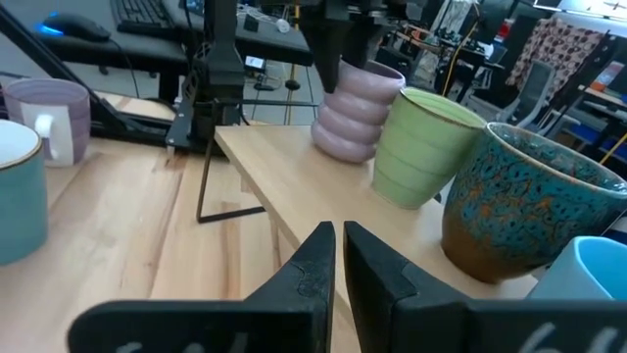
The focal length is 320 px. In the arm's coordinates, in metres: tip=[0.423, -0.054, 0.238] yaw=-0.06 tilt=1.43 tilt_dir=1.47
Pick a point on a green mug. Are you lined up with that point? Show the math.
Green mug: pixel (422, 147)
Going straight down, the gripper lands: below the image
Offset right in the image ≈ 0.096 m
Offset up in the image ≈ 0.171 m
Image right, in the arm's axes = (cos(yaw), sin(yaw)) = (cos(-0.06), sin(-0.06)) = (0.998, -0.060)
Image up, in the arm's axes = (-sin(yaw), cos(yaw)) = (0.060, 0.998)
Move = offset right × image right + offset up × image up = 0.096 × (0.998, -0.060) + 0.171 × (0.060, 0.998) = (0.106, 0.165) m
Goal = tip + move = (0.423, -0.054) + (0.106, 0.165) = (0.529, 0.111) m
Length of the move = √(0.106² + 0.165²) = 0.196 m
Lined up (within 0.02 m)? 0.196 ≥ 0.02, so no
